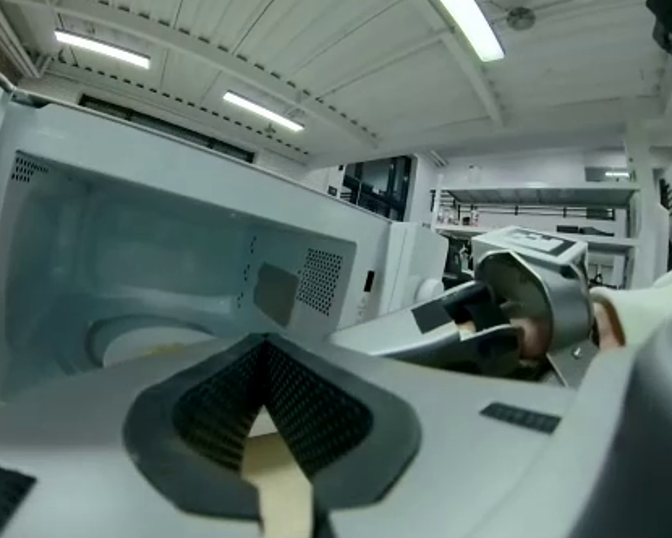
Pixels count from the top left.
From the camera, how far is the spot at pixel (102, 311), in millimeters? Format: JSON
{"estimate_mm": 243}
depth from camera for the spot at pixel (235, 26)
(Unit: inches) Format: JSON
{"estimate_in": 61.9}
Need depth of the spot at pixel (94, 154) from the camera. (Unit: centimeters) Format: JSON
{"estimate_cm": 7.9}
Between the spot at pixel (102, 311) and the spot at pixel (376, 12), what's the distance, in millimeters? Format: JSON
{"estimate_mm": 2642}
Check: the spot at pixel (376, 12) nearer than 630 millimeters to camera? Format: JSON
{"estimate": false}
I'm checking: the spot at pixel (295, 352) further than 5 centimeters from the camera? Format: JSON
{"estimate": true}
